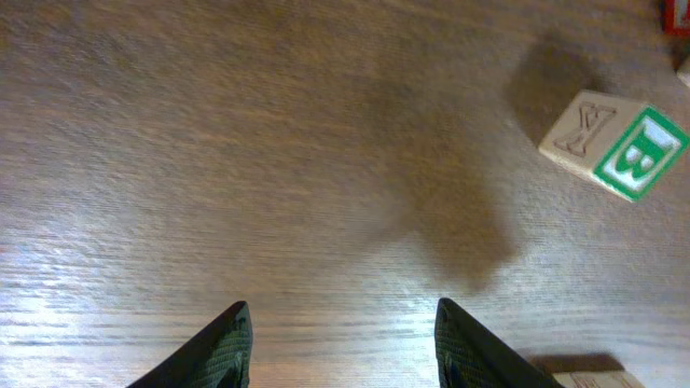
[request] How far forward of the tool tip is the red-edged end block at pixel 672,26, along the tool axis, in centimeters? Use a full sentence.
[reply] In the pointing direction, the distance still to close between the jaws and the red-edged end block at pixel 672,26 is 8.2 cm.
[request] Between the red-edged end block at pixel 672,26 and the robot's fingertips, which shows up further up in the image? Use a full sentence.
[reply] The red-edged end block at pixel 672,26 is further up in the image.
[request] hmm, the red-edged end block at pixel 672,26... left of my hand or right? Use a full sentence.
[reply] Compared with the jaws, the red-edged end block at pixel 672,26 is off to the right.
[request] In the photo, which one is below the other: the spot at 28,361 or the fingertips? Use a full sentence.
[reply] The spot at 28,361 appears below the fingertips in the photo.
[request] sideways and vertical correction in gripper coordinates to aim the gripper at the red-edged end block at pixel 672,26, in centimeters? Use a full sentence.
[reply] The in-plane displacement from the gripper axis to the red-edged end block at pixel 672,26 amounts to 12.9 cm right and 7.1 cm up.
